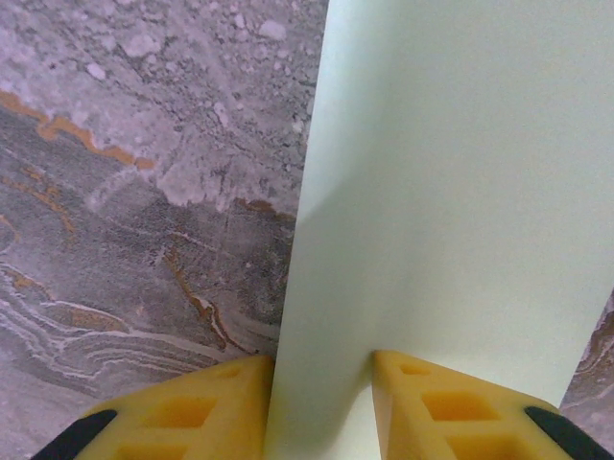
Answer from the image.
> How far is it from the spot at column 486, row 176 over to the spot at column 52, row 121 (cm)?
8.6 centimeters
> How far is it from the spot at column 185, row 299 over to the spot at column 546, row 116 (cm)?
8.7 centimeters
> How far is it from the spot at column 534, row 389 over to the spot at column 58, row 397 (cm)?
12.5 centimeters
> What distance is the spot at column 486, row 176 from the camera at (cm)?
8.3 centimeters
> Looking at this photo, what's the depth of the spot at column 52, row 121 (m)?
0.065 meters
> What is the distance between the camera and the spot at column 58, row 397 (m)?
0.084 meters
